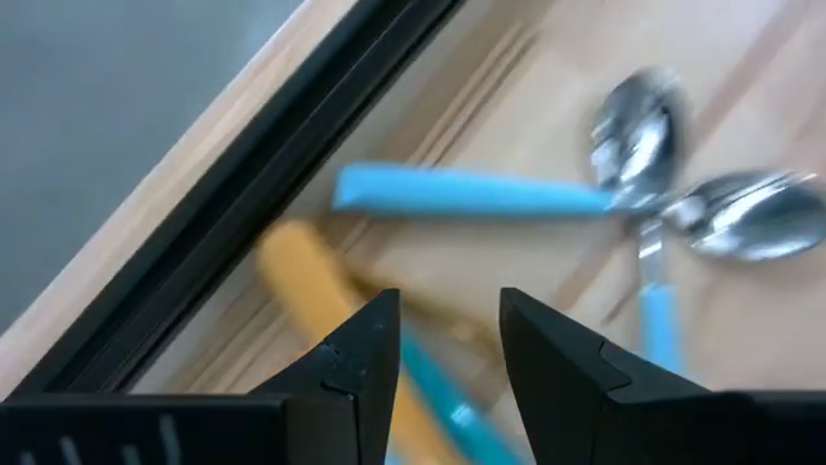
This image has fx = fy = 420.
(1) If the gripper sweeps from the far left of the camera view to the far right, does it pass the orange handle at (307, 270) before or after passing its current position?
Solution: before
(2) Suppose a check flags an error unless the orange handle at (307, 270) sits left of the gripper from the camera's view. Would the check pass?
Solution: yes
